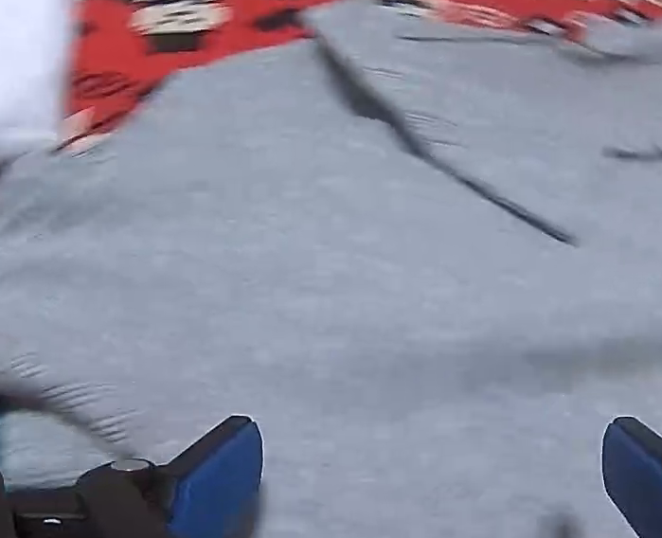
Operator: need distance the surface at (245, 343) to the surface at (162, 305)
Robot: Around 3.2 cm.
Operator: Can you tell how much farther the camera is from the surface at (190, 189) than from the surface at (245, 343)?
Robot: Around 4.4 cm.
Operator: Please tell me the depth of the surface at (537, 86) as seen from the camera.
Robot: Around 32.1 cm.
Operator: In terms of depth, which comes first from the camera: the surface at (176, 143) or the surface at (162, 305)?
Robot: The surface at (162, 305).
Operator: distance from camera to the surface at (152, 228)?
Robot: Around 25.3 cm.
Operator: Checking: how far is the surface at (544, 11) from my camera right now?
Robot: Around 40.9 cm.
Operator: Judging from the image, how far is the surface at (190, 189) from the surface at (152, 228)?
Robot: Around 2.4 cm.
